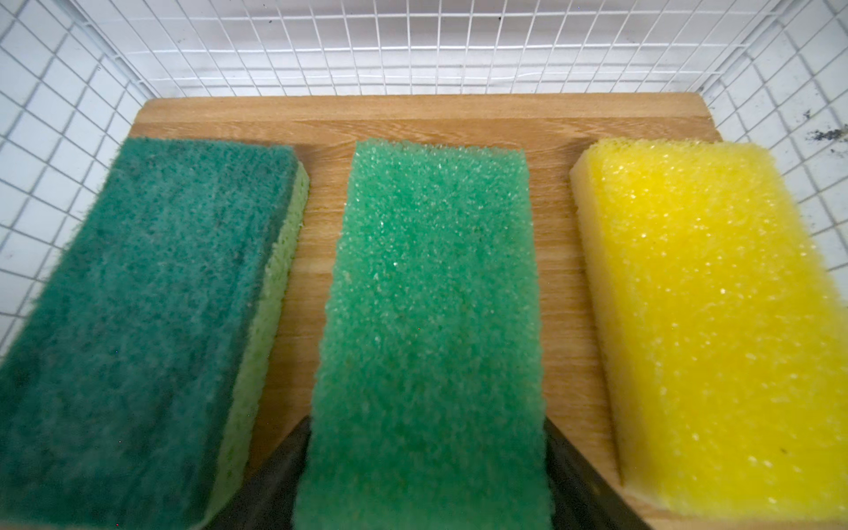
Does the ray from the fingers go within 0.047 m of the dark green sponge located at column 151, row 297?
No.
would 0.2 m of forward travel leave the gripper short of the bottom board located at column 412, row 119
No.
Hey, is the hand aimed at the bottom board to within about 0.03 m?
No.
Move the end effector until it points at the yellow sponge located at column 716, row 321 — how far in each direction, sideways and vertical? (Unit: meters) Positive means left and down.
-0.091, -0.030
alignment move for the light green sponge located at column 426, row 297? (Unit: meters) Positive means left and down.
-0.002, -0.035
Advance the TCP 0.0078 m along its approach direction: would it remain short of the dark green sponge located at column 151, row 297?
Yes.
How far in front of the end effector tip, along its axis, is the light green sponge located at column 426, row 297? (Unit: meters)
0.017
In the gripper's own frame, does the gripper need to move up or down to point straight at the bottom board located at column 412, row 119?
up
